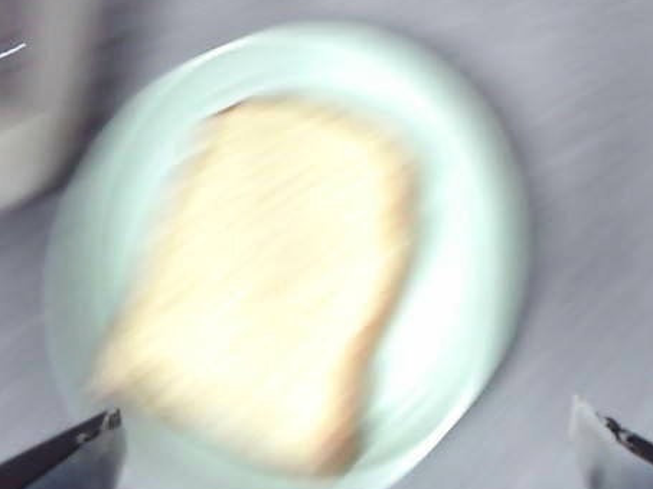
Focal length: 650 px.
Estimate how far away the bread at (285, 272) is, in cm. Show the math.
True span ≈ 14.5 cm
Endpoints: (211, 441), (355, 117)
Span in pixels = √((355 - 211)² + (441 - 117)²) = 355 px
Depth = focal length × true span / span in pixels = 650 × 14.5 / 355 = 26.5 cm
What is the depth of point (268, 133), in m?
0.269
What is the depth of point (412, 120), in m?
0.260
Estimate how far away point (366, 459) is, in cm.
24.6
